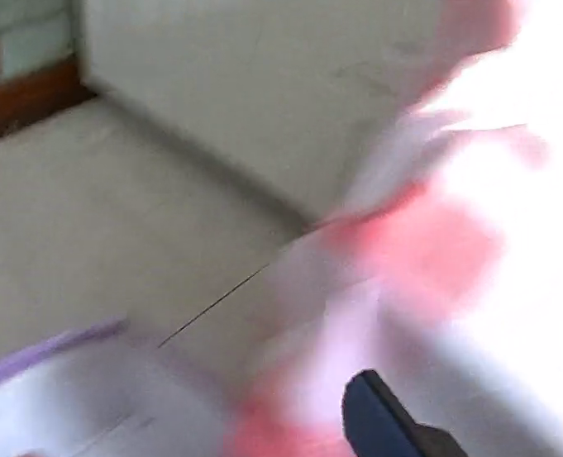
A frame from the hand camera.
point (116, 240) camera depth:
105 centimetres
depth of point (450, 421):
14 centimetres
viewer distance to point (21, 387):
23 centimetres
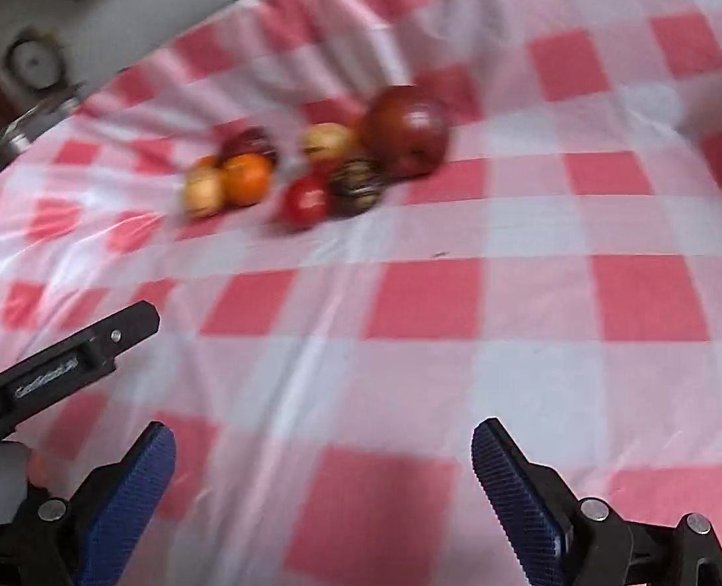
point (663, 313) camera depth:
15 centimetres
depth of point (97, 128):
41 centimetres
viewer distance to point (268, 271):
26 centimetres
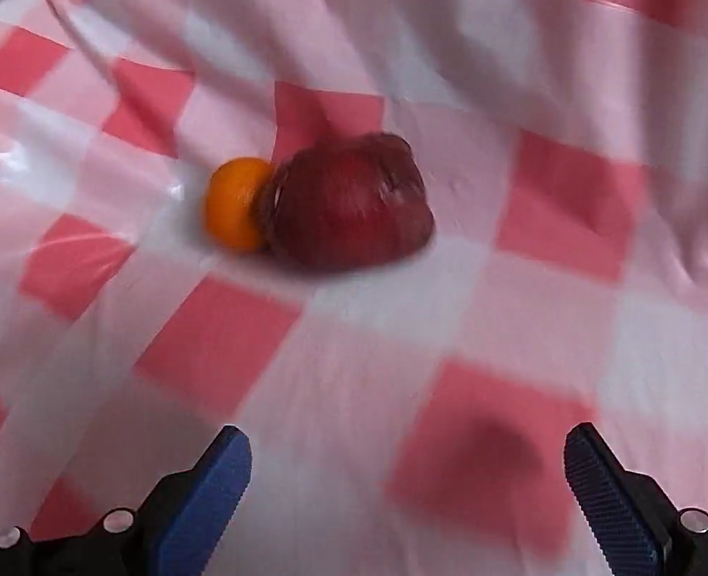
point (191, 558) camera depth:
7 centimetres
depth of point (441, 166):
18 centimetres
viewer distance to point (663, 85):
11 centimetres
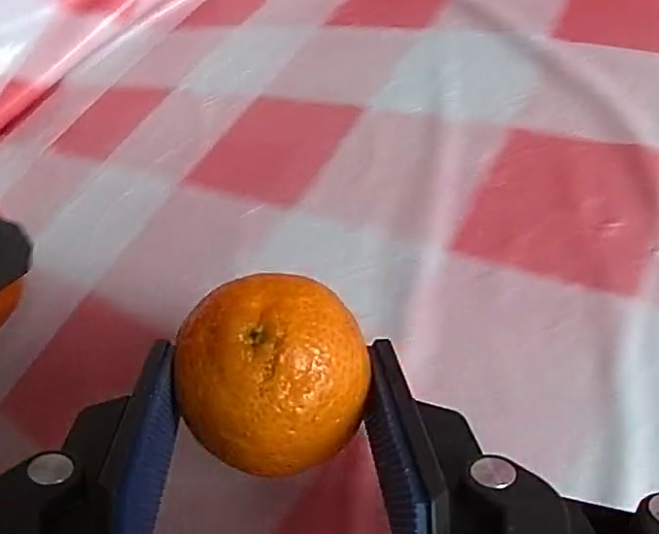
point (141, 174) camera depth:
24 centimetres
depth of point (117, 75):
32 centimetres
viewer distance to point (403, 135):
20 centimetres
